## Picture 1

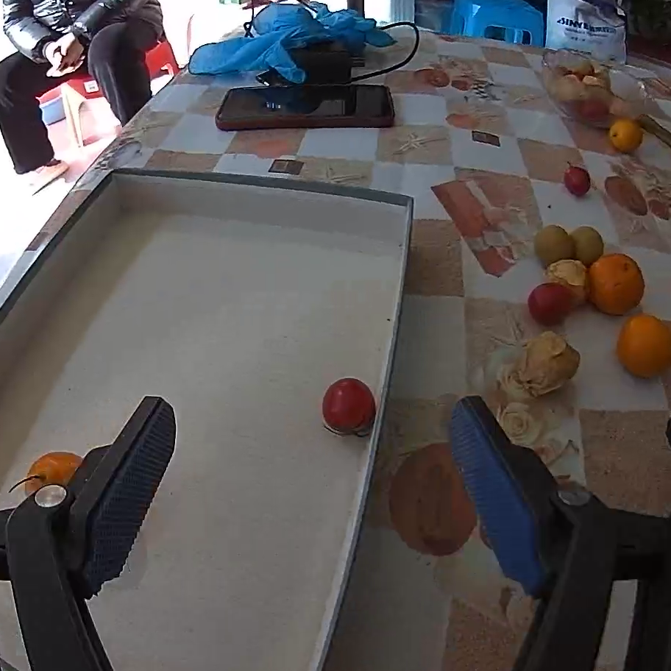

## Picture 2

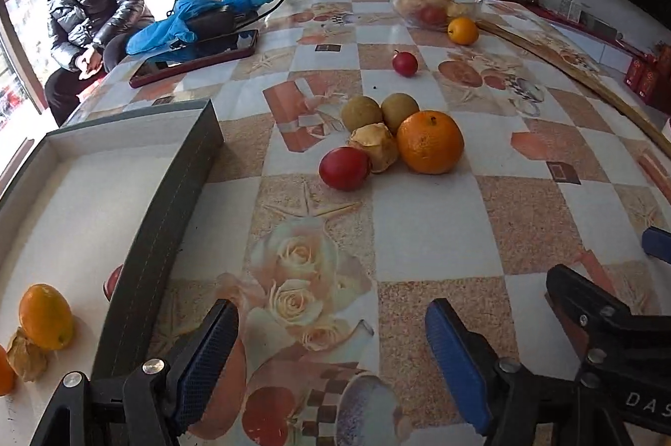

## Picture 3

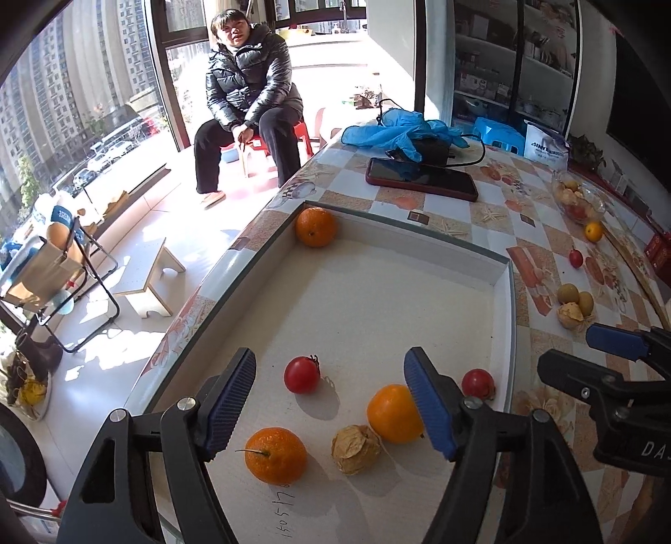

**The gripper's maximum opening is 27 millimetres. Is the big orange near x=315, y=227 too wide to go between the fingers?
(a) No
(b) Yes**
b

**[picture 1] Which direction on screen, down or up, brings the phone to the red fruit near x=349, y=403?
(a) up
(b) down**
b

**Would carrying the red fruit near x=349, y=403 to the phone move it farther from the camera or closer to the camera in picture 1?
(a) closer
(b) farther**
b

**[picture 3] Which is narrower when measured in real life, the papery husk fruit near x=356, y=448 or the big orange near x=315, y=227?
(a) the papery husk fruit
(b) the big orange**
a

